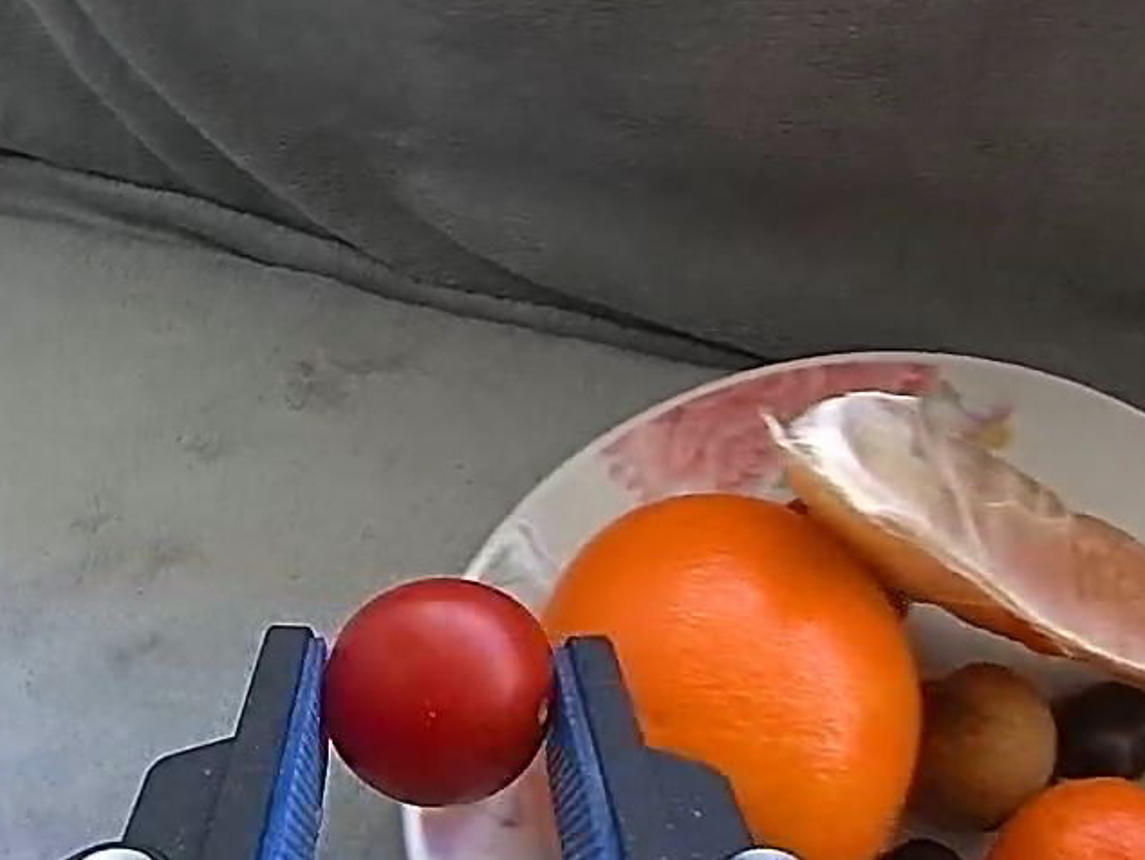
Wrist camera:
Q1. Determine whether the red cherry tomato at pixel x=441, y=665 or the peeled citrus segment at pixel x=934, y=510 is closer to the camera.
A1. From the camera's viewpoint, the closer of the red cherry tomato at pixel x=441, y=665 and the peeled citrus segment at pixel x=934, y=510 is the red cherry tomato.

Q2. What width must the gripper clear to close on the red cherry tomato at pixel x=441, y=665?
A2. From the image, the width of the red cherry tomato at pixel x=441, y=665 is estimated at 2.3 cm.

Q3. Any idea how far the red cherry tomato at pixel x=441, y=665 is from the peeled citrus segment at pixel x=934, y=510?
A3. The red cherry tomato at pixel x=441, y=665 and the peeled citrus segment at pixel x=934, y=510 are 8.8 cm apart.

